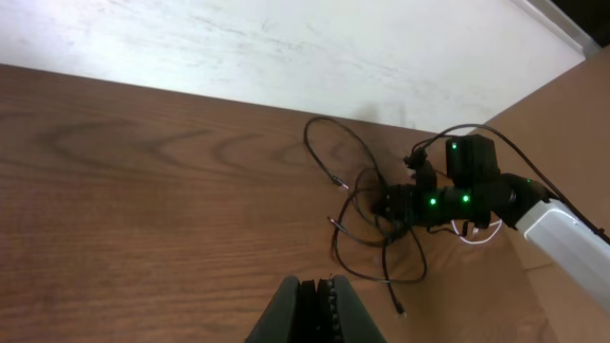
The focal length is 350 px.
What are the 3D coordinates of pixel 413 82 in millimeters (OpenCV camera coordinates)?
(221, -182, 693)

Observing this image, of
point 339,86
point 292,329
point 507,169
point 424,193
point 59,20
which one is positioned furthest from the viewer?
point 507,169

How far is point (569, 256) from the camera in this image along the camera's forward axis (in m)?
0.373

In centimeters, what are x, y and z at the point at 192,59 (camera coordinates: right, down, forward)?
(-15.9, -15.8, 49.0)

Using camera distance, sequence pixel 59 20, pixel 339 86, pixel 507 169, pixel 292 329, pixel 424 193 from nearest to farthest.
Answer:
pixel 292 329
pixel 59 20
pixel 424 193
pixel 339 86
pixel 507 169

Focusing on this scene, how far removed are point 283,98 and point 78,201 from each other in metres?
0.360

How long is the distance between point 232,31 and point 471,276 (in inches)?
27.16

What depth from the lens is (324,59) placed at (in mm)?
563

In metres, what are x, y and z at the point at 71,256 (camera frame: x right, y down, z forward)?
(-0.246, 0.090, 0.368)

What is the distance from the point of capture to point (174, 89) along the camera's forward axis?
1.753 feet

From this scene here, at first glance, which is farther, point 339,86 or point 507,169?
point 507,169

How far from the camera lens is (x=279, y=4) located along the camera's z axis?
444 millimetres

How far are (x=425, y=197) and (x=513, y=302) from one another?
46.4 centimetres

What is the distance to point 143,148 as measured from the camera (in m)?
0.466

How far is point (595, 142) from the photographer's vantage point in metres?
0.778

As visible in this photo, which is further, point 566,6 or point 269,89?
point 566,6

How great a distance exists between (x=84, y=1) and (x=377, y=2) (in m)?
0.362

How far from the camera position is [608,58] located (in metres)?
0.768

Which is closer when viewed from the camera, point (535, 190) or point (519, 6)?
point (535, 190)

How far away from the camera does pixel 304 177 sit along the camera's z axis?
60.5cm

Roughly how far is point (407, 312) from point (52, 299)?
509 mm

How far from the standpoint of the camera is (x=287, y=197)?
56.4cm

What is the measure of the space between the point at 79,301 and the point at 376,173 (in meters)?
0.547
